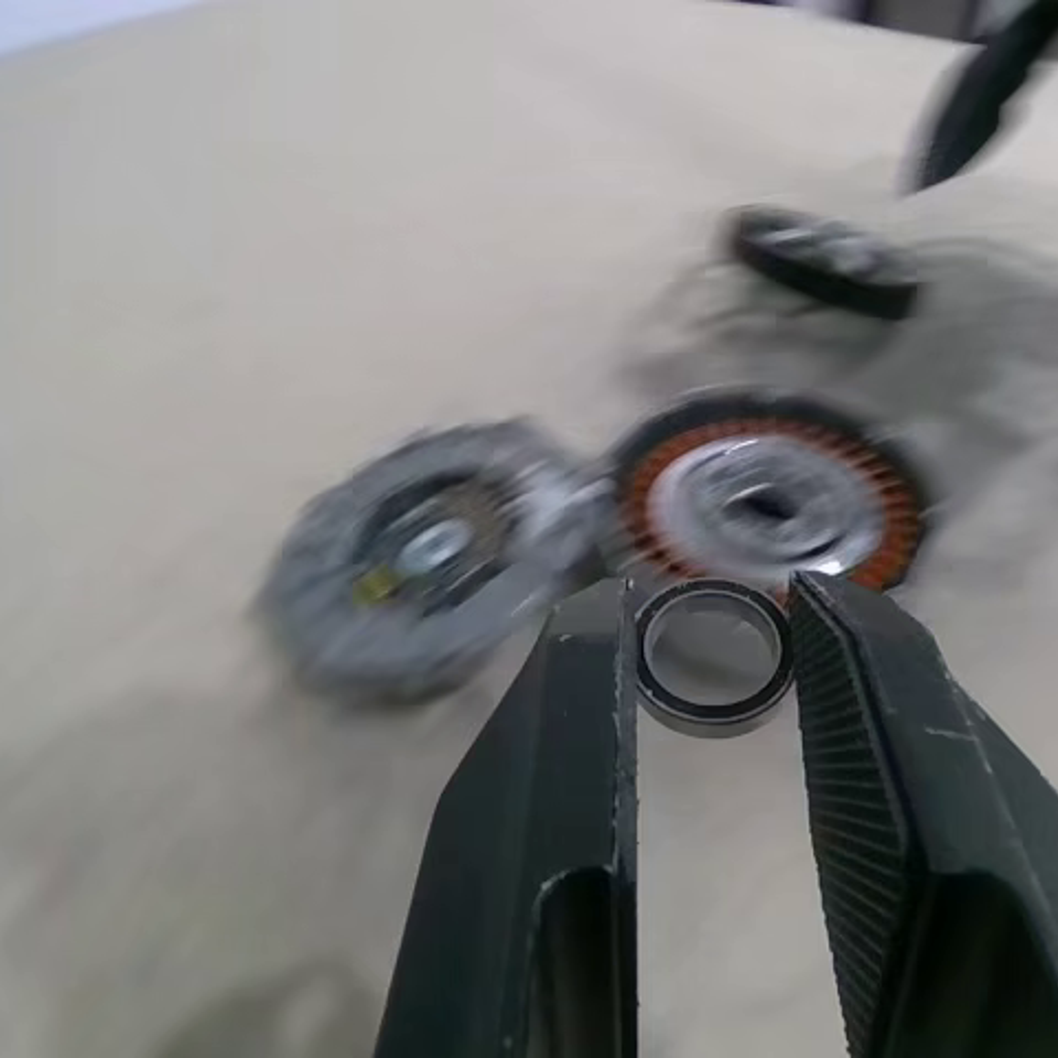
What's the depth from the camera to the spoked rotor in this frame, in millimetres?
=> That's 320 mm.
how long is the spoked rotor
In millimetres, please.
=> Roughly 75 mm.
